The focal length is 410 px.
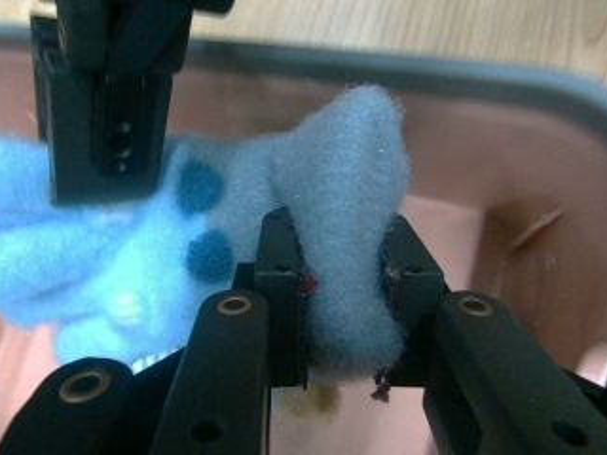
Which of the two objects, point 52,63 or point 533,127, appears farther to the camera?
point 533,127

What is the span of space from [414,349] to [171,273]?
0.06 meters

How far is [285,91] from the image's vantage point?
128mm

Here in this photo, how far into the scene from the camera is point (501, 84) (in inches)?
4.03

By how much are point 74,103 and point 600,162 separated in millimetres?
120

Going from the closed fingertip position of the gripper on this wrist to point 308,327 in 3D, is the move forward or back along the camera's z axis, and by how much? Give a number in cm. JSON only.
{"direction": "back", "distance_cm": 3.2}

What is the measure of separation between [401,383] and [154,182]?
0.07 meters

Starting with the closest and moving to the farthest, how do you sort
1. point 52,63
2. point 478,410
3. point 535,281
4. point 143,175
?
point 478,410, point 52,63, point 143,175, point 535,281

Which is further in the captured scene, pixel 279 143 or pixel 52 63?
pixel 279 143

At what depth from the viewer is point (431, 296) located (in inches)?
2.98

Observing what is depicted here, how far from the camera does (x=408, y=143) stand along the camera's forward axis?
140mm

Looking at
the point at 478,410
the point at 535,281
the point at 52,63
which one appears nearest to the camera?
the point at 478,410

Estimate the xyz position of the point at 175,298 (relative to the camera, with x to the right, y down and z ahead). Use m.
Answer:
(-0.030, 0.017, 0.096)

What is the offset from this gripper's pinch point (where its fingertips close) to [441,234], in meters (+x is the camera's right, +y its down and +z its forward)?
(0.050, -0.005, 0.057)

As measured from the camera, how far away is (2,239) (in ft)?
0.33

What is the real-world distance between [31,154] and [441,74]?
0.10m

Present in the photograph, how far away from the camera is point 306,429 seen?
0.553 ft

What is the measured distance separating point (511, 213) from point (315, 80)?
8.8cm

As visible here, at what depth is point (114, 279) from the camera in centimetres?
9.8

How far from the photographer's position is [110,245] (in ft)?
0.36

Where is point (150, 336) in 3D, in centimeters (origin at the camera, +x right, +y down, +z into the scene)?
(-3.7, 2.6, 9.8)

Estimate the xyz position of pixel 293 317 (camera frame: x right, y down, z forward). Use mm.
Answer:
(-2, 17, 76)

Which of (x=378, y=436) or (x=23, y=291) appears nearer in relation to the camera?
(x=23, y=291)

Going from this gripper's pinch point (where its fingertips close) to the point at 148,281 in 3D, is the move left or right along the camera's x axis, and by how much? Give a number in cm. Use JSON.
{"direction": "left", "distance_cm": 4.3}

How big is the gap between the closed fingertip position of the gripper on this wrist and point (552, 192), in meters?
0.07

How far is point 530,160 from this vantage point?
0.388 ft

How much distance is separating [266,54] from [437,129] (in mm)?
55
